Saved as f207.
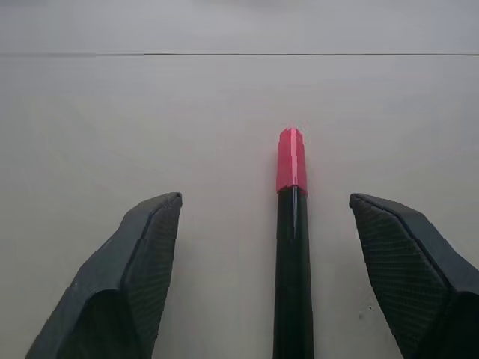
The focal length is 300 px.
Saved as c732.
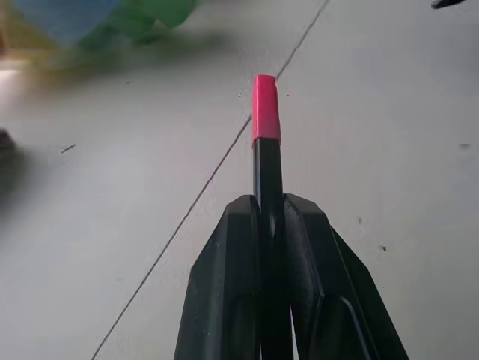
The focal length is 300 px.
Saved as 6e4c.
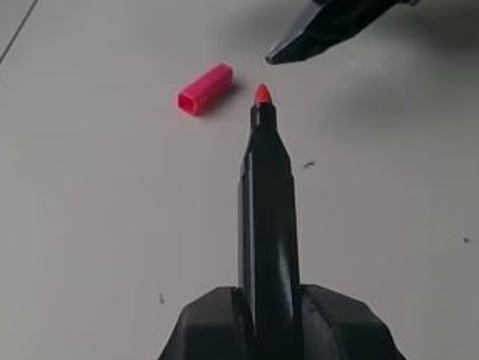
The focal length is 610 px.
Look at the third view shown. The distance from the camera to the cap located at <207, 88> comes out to 11.0 inches.
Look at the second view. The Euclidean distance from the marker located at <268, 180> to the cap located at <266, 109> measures 1.3 inches.
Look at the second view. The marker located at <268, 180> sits 3.7 inches from the camera.
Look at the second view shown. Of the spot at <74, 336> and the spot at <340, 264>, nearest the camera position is the spot at <340, 264>.
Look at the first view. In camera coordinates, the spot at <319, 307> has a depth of 3.7 inches.
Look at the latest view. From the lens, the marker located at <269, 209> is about 4.1 inches away.
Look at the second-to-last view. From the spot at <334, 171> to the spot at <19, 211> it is 8.1 inches.
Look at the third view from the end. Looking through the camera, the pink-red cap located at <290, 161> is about 4.7 inches away.
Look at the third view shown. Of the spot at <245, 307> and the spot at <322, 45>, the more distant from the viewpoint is the spot at <322, 45>.
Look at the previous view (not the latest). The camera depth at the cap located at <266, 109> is 4.4 inches.
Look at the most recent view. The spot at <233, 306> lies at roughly 3.3 inches from the camera.
